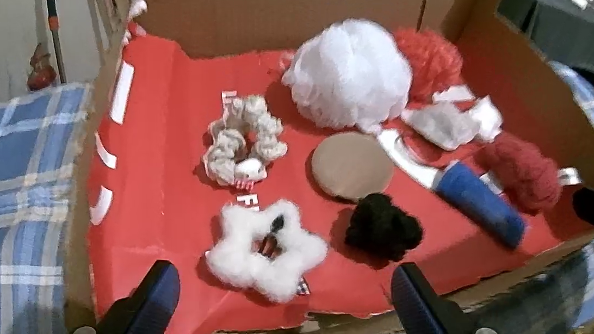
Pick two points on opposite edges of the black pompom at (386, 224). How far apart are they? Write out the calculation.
Physical span ≈ 2.8 cm
Endpoints: (375, 255), (394, 206)
Span in pixels = √((394 − 375)² + (255 − 206)²) = 53 px
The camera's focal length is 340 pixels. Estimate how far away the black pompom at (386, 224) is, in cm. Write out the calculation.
Depth = focal length × physical span ÷ span in pixels = 340 × 2.8 ÷ 53 = 18.0 cm
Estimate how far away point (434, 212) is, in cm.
20.8
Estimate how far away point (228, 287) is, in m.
0.17
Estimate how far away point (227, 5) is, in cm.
25.8
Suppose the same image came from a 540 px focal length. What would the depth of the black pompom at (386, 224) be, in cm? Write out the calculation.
Depth = focal length × physical span ÷ span in pixels = 540 × 2.8 ÷ 53 = 28.5 cm
